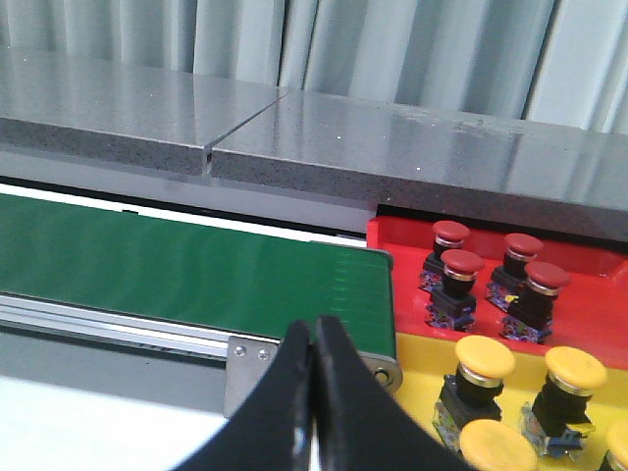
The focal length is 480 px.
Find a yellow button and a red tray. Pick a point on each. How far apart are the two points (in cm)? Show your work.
Yellow button: pixel (492, 446), depth ≈ 24.5 cm
Red tray: pixel (592, 306), depth ≈ 53.4 cm
Offset in the image plane ≈ 21.8 cm
Depth offset = 53.4 - 24.5 = 28.9 cm
Total distance = √(offset in the image plane² + depth offset²) = √(21.8² + 28.9²) = 36.2 cm
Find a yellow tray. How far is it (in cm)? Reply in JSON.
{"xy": [426, 358], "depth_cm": 40.0}
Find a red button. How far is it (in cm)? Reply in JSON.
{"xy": [546, 274], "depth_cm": 42.0}
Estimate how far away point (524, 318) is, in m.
0.437
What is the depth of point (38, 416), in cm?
32.5
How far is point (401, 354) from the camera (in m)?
0.402
